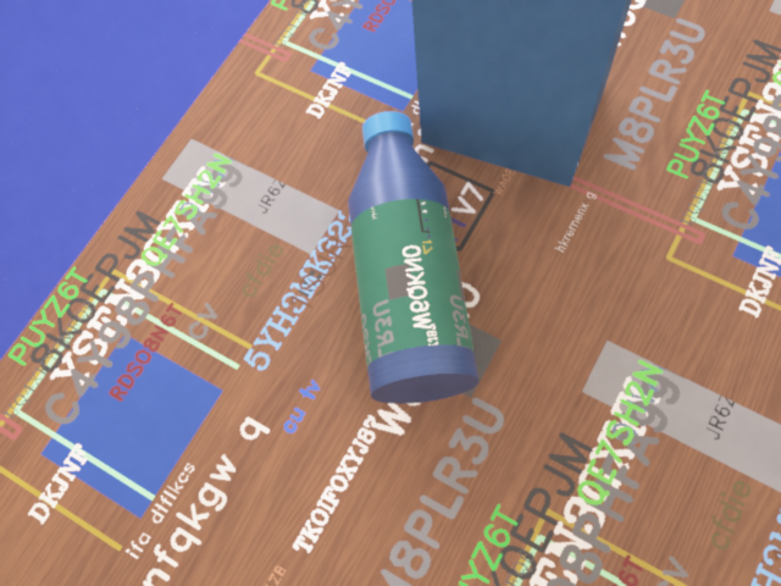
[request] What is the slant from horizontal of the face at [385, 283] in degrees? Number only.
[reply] 27
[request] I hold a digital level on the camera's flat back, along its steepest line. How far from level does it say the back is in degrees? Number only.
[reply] 21
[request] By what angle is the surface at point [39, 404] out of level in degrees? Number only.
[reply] 0
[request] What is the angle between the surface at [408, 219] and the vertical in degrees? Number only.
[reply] 81
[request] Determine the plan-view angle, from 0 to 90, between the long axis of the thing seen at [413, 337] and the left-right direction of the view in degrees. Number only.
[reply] 83
